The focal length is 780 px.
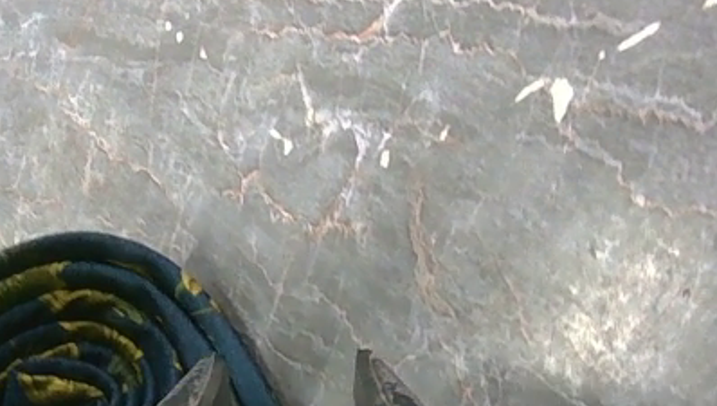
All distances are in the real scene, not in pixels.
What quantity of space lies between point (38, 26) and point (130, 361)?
154mm

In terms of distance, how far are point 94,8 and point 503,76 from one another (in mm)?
162

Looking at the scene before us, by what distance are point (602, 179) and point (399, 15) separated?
65mm

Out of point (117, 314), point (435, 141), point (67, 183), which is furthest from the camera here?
point (67, 183)

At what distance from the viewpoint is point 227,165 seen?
8.49 inches

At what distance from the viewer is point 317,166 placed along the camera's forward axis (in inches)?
7.72

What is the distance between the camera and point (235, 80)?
220 mm

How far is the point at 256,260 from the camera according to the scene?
0.203 m

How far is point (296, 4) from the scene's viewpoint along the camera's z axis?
209 millimetres

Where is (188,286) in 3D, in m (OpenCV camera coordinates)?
(-0.045, 0.022, 0.202)

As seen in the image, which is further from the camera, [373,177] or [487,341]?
[373,177]

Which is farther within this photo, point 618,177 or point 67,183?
point 67,183

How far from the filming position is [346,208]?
0.188m

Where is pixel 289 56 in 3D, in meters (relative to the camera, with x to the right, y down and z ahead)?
(-0.019, -0.038, 0.208)

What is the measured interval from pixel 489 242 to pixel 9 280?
11.4cm

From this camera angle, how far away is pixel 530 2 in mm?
168

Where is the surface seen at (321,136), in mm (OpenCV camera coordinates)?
(-10, -16, 197)

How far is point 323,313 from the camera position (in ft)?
0.614

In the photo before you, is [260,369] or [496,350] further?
[260,369]

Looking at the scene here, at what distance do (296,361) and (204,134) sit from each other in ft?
0.243

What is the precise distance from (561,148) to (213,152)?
10.1cm

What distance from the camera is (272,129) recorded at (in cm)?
20.7

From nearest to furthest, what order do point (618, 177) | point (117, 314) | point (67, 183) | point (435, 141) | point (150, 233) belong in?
point (618, 177) → point (435, 141) → point (117, 314) → point (150, 233) → point (67, 183)
